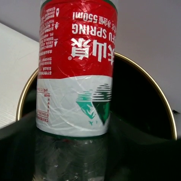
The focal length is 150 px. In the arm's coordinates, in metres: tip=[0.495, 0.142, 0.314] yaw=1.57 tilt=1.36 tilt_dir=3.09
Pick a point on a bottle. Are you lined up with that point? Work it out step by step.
Bottle: pixel (76, 68)
Where the gripper would land if it went straight down: (73, 109)
Gap right in the picture ~ -0.011 m (measured in the arm's xy plane; from this camera angle, the point appears right of the landing spot)
Gap up in the picture ~ 0.005 m
Picture right, in the arm's axes = (cos(yaw), sin(yaw)) = (cos(1.57), sin(1.57)) = (0.001, 1.000)
Picture up, in the arm's axes = (-sin(yaw), cos(yaw)) = (-1.000, 0.001)
Move = gap right * picture right + gap up * picture up = -0.011 * (0.001, 1.000) + 0.005 * (-1.000, 0.001) = (-0.005, -0.011) m
New position = tip + move = (0.495, 0.142) + (-0.005, -0.011) = (0.490, 0.131) m
Distance to move = sqrt((-0.005)**2 + (-0.011)**2) = 0.012 m
Lined up (within 0.02 m)? 0.012 < 0.02, so yes
